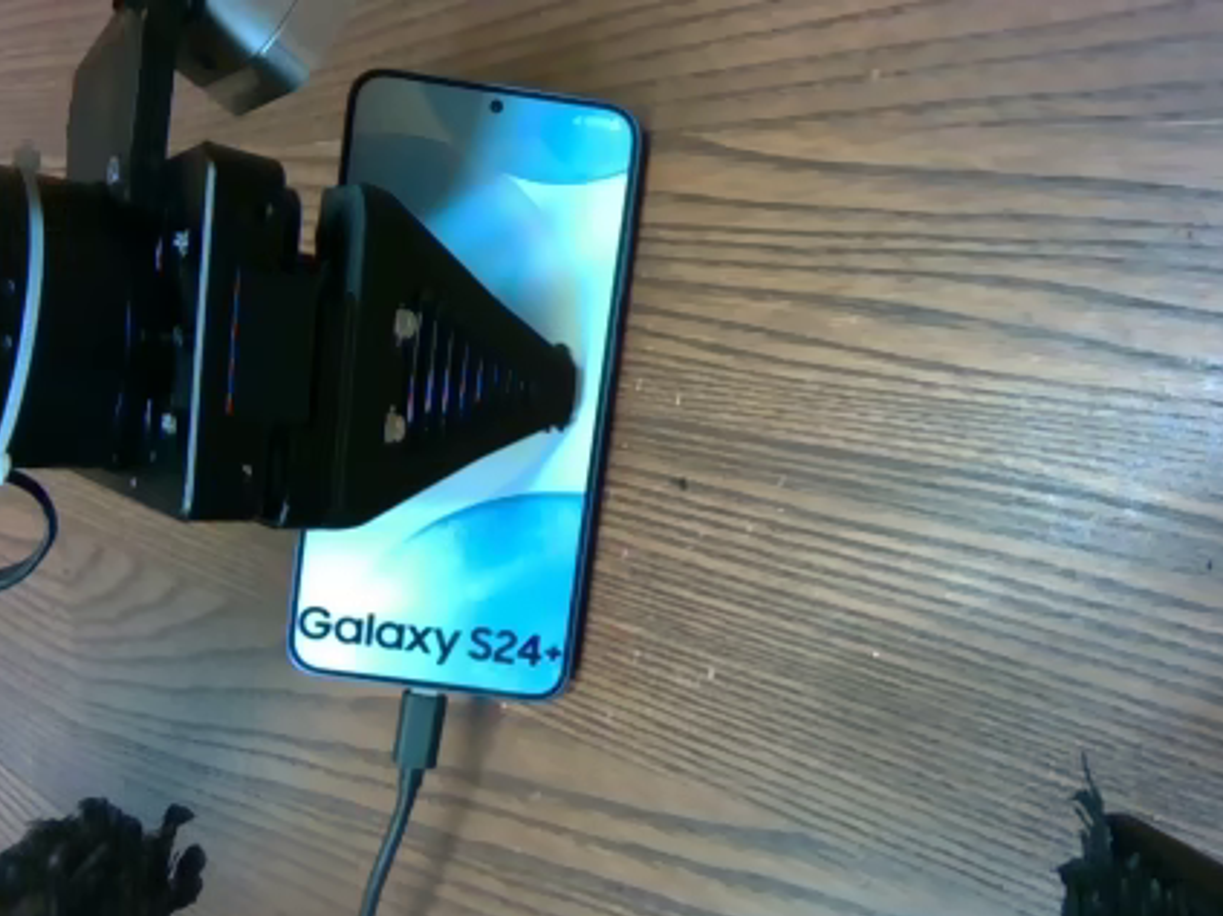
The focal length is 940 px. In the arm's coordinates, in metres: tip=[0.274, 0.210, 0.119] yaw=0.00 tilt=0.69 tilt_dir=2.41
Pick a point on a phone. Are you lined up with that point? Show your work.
Phone: pixel (438, 590)
Spot straight below the gripper: (939, 682)
Offset right in the picture: about -0.129 m
Offset up in the picture: about 0.015 m
Picture right, in the arm's axes = (cos(yaw), sin(yaw)) = (cos(0.00), sin(0.00)) = (1.000, 0.000)
Picture up, in the arm's axes = (-sin(yaw), cos(yaw)) = (0.000, 1.000)
Move = offset right * picture right + offset up * picture up = -0.129 * (1.000, 0.000) + 0.015 * (0.000, 1.000) = (-0.129, 0.015) m
New position = tip + move = (0.274, 0.210) + (-0.129, 0.015) = (0.145, 0.225) m
Distance to move = sqrt((-0.129)^2 + 0.015^2) = 0.130 m
Lined up (within 0.02 m)? 0.130 >= 0.02, so no
